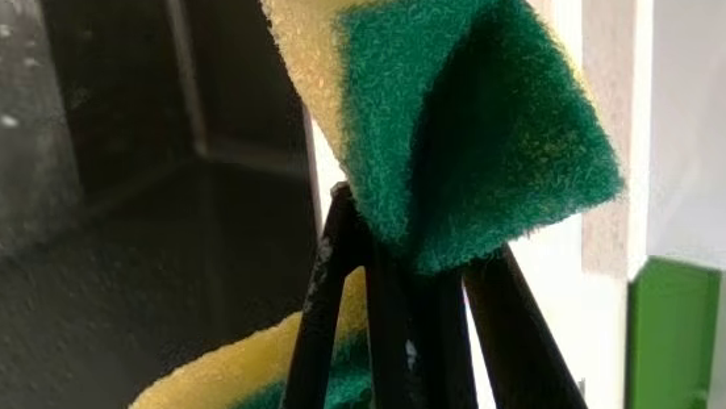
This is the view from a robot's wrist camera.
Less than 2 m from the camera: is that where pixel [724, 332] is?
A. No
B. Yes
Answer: B
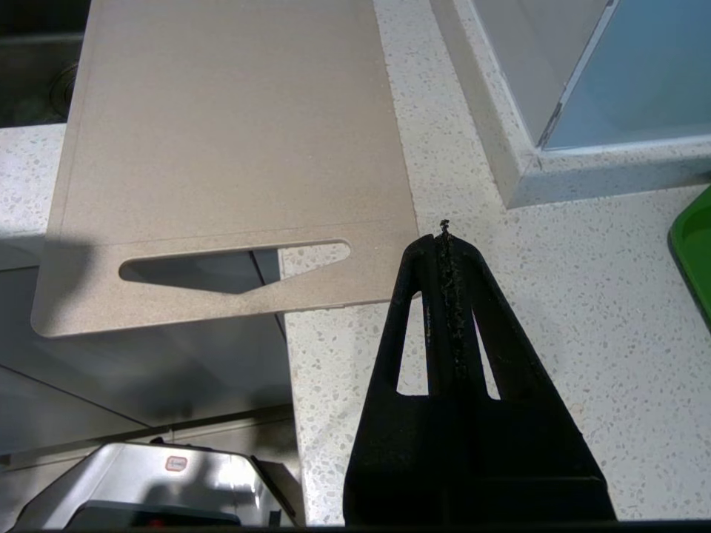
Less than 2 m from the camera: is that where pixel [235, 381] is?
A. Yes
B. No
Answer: A
